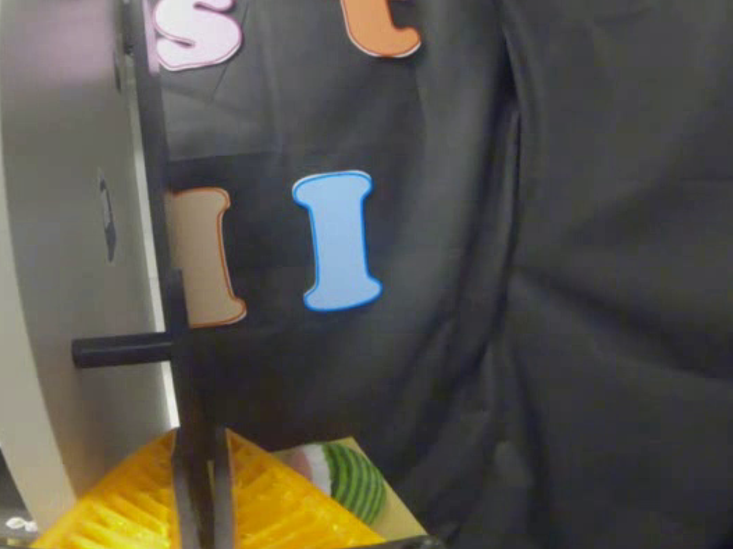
1. Is distance camera to the surface at [316, 178] smaller than 2000 millimetres?
Yes.
2. Is the surface at [509, 498] at less than 630 millimetres from the camera?
No.
3. Say the depth of the surface at [576, 186]. Report lengths in mm. A rough figure will do. Don't use digits.
Seven hundred seventy-three millimetres.
4. What's the depth to the surface at [431, 74]? Report lengths in mm. A rough figure will do. Don't use digits.
Eight hundred fifty millimetres.
5. Camera distance of the surface at [374, 32]? Report lengths in mm. A rough figure will do. Don't use digits.
Eight hundred seventeen millimetres.
